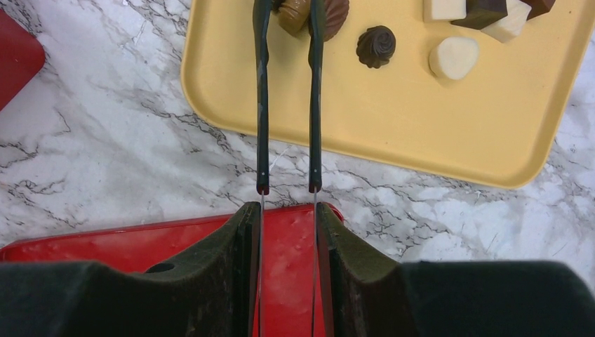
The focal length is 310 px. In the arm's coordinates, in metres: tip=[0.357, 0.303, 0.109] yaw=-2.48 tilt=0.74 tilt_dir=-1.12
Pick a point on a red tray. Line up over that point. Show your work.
Red tray: pixel (135, 247)
Going straight down, the gripper lands at: (270, 177)
Gap right in the picture ~ -0.104 m
Gap up in the picture ~ -0.050 m
Picture right, in the arm's axes = (cos(yaw), sin(yaw)) = (cos(-2.48), sin(-2.48)) = (-0.789, -0.614)
Picture up, in the arm's axes = (-sin(yaw), cos(yaw)) = (0.614, -0.789)
Move = gap right * picture right + gap up * picture up = -0.104 * (-0.789, -0.614) + (-0.050) * (0.614, -0.789) = (0.051, 0.103) m
Goal = tip + move = (0.357, 0.303) + (0.051, 0.103) = (0.408, 0.406) m
Distance to move = sqrt(0.051**2 + 0.103**2) = 0.115 m
Already lined up (within 0.02 m)? 0.115 >= 0.02, so no
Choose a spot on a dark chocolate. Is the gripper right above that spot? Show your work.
Dark chocolate: pixel (377, 42)
Going straight down, the gripper lands at: (270, 177)
Gap right in the picture ~ 0.074 m
Gap up in the picture ~ 0.097 m
Picture right, in the arm's axes = (cos(yaw), sin(yaw)) = (cos(-2.48), sin(-2.48)) = (-0.789, -0.614)
Picture up, in the arm's axes = (-sin(yaw), cos(yaw)) = (0.614, -0.789)
Move = gap right * picture right + gap up * picture up = 0.074 * (-0.789, -0.614) + 0.097 * (0.614, -0.789) = (0.001, -0.122) m
Goal = tip + move = (0.357, 0.303) + (0.001, -0.122) = (0.358, 0.181) m
Distance to move = sqrt(0.001**2 + (-0.122)**2) = 0.122 m
Lined up (within 0.02 m)? 0.122 >= 0.02, so no
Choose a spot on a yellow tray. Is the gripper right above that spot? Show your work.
Yellow tray: pixel (467, 129)
Going straight down, the gripper lands at: (270, 177)
Gap right in the picture ~ 0.167 m
Gap up in the picture ~ 0.035 m
Picture right, in the arm's axes = (cos(yaw), sin(yaw)) = (cos(-2.48), sin(-2.48)) = (-0.789, -0.614)
Picture up, in the arm's axes = (-sin(yaw), cos(yaw)) = (0.614, -0.789)
Move = gap right * picture right + gap up * picture up = 0.167 * (-0.789, -0.614) + 0.035 * (0.614, -0.789) = (-0.110, -0.130) m
Goal = tip + move = (0.357, 0.303) + (-0.110, -0.130) = (0.247, 0.173) m
Distance to move = sqrt((-0.110)**2 + (-0.130)**2) = 0.170 m
Lined up (within 0.02 m)? 0.170 >= 0.02, so no
